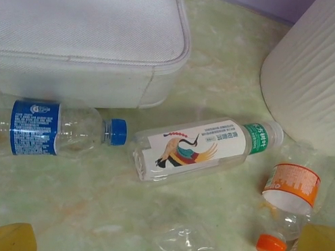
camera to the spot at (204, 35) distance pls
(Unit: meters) 0.455
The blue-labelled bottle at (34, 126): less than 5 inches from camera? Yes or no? no
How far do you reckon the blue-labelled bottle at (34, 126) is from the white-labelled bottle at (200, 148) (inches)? 6.6
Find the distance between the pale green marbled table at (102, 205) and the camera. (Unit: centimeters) 29.1
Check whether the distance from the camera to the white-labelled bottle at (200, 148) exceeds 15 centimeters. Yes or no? yes
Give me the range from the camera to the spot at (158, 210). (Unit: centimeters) 30.8
